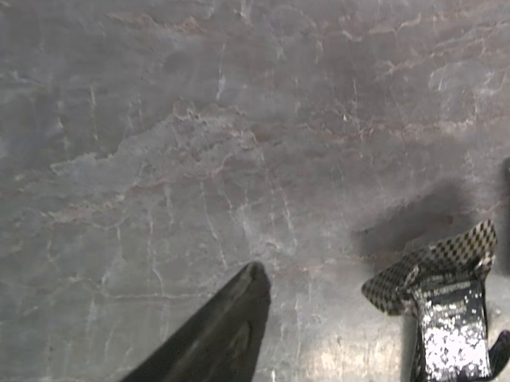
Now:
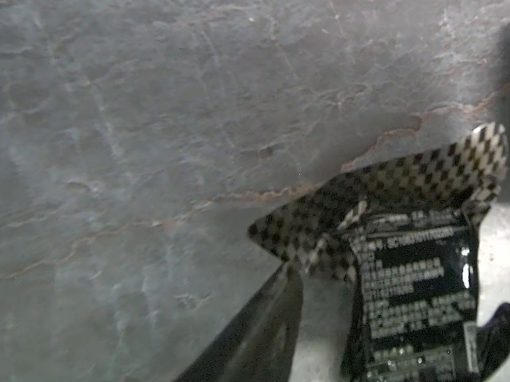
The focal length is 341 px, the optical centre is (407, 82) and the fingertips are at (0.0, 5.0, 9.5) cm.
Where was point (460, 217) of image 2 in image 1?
[473, 275]
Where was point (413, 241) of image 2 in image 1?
[448, 291]
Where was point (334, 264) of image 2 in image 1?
[404, 307]
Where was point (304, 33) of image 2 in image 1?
[388, 163]
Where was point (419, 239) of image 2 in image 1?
[451, 289]
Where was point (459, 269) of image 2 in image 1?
[475, 308]
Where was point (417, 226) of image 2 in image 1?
[449, 282]
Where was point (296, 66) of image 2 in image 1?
[383, 183]
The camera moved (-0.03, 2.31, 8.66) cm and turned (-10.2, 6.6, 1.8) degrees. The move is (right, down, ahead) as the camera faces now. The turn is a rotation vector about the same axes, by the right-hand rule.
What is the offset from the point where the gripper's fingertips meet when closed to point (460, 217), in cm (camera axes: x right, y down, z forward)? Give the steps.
In image 1: (473, 275)
Lens distortion: small
Without the rotation = (473, 275) rotated by (10.2, -6.6, -1.8) degrees = (434, 198)
Parallax in x = 434 - 460 = -26 px
Pixels from centre = 434 - 407 = 27 px
Depth = (focal length × move right - pixels from centre × move ahead) / parallax = (341 × (-0.03) - 27 × 8.66) / (-26) = (-10.23 - 233.82) / (-26) = -244.05 / (-26) = 9.4 cm
Right of the camera ≈ 1.5 cm
Down from the camera ≈ 3.5 cm
Offset = (right, down, depth) - fingertips = (1.5, 3.5, 9.4) - (0.0, 5.0, 9.5) = (1.5, -1.5, -0.1) cm
Between the fingers? maybe
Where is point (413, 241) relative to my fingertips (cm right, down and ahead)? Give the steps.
In image 1: (448, 291)
Lens distortion: small, but non-square pixels can throw off triangulation
Estimated depth ≈ 9.2 cm
Right of the camera ≈ 0.2 cm
Down from the camera ≈ 4.0 cm
Offset = (right, down, depth) - fingertips = (0.2, 4.0, 9.2) - (0.0, 5.0, 9.5) = (0.2, -1.0, -0.3) cm
Between the fingers? maybe
